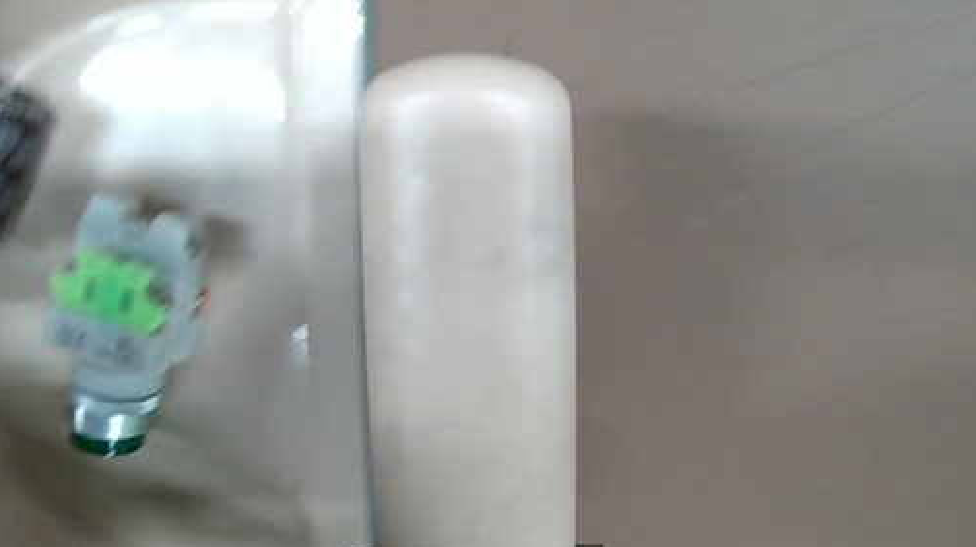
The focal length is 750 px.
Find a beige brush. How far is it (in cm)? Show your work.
Pixel: (468, 348)
Opposite edges: (369, 415), (575, 415)
Size in the image = 575 - 369 = 206 px
Actual size ≈ 3.9 cm
Distance from the camera = focal length · actual size / size in the image = 750 · 3.9 / 206 = 14.2 cm
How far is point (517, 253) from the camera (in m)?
0.132
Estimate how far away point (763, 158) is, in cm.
22.8
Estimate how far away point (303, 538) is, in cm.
26.5
